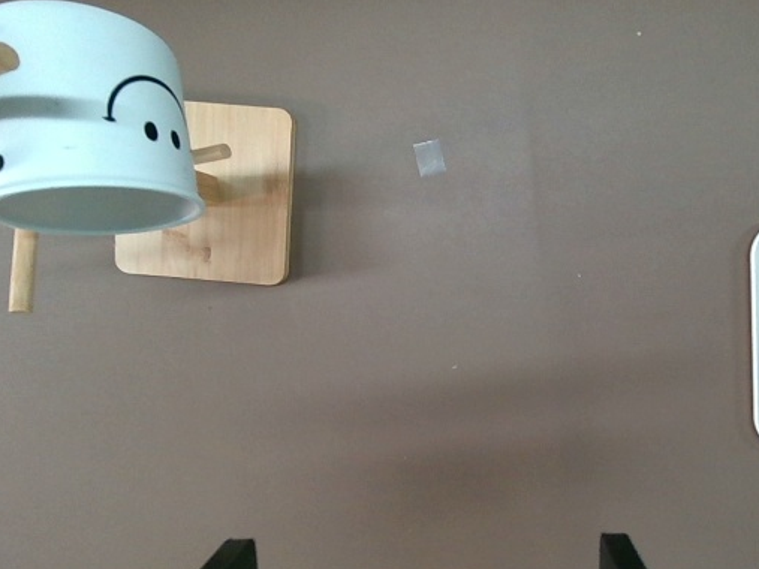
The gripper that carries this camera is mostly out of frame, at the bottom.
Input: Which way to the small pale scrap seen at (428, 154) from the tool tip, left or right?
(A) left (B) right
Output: (A) left
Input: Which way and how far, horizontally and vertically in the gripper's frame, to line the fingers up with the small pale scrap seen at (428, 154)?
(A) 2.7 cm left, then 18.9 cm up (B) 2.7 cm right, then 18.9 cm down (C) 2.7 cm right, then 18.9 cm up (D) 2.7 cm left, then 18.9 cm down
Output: (A) 2.7 cm left, then 18.9 cm up
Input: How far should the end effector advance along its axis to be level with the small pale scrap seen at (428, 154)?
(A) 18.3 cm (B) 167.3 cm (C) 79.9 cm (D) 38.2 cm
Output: (D) 38.2 cm
